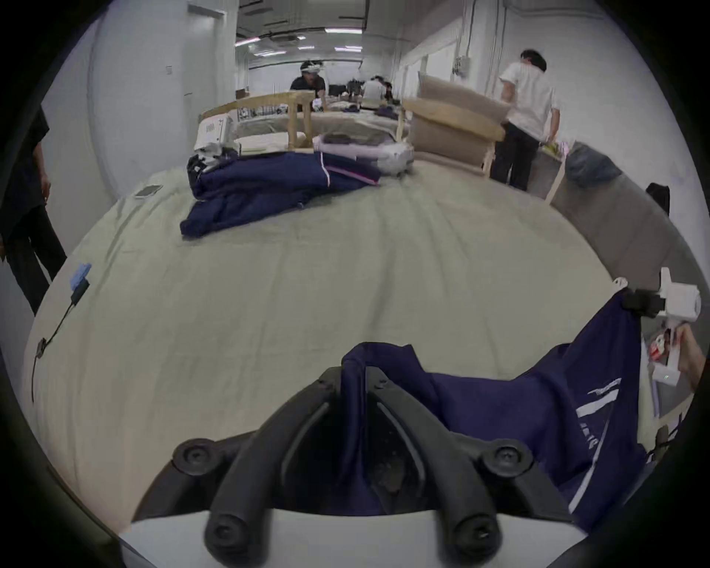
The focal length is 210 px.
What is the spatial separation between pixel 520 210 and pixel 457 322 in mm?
562

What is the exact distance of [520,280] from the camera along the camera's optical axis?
28.2 centimetres

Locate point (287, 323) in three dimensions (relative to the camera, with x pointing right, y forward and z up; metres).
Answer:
(-0.069, 0.205, -0.039)

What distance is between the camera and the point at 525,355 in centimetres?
19.4

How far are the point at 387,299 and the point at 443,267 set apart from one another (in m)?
0.106

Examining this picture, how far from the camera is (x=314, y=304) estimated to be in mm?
222

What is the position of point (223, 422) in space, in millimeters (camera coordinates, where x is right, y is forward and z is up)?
(-114, 133, -119)

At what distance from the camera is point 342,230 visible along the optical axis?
0.313 m

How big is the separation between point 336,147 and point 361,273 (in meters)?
0.423

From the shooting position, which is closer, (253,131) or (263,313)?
(263,313)

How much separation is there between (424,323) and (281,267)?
0.595ft

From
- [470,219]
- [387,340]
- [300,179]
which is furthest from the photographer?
[470,219]

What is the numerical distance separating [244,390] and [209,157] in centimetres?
57.7

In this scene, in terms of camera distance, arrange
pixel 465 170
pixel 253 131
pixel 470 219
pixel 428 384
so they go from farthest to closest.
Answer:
pixel 253 131, pixel 465 170, pixel 470 219, pixel 428 384

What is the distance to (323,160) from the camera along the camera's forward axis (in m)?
0.373

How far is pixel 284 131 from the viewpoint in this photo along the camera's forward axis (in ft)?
4.337

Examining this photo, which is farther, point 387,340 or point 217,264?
point 217,264

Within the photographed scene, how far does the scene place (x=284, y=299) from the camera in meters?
0.222

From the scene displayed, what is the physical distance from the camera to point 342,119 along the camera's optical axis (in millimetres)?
1296

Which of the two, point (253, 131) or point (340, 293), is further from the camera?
point (253, 131)

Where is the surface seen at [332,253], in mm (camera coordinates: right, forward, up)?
(-30, 276, 42)

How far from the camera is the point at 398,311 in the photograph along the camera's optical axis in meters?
0.226

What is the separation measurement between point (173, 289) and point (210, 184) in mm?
209
